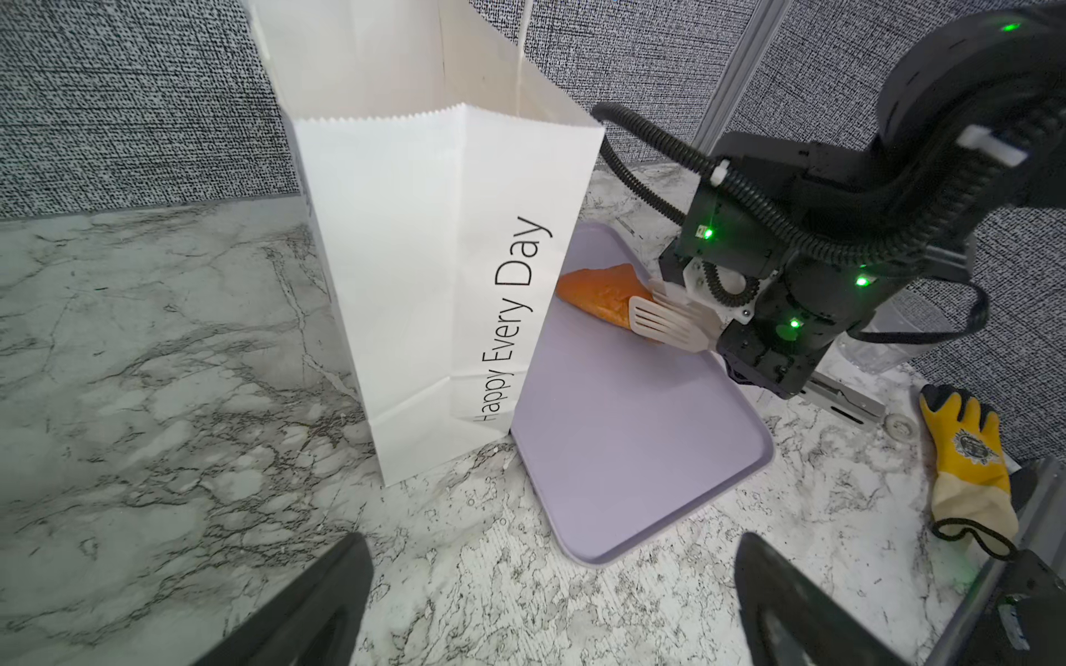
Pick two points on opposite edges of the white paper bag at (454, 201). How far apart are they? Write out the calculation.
Actual span ≈ 11.0 cm
Endpoints: (316, 242), (594, 161)
Apparent span = √((594 - 316)² + (242 - 161)²) = 290 px
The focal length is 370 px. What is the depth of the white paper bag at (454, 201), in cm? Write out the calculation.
Distance from the camera = focal length × actual span / apparent span = 370 × 11.0 / 290 = 14.0 cm
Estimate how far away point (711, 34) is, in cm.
65.0
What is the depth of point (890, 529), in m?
0.388
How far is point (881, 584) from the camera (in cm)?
35.0
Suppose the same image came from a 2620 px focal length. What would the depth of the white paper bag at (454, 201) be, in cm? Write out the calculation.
Distance from the camera = focal length × actual span / apparent span = 2620 × 11.0 / 290 = 99.4 cm
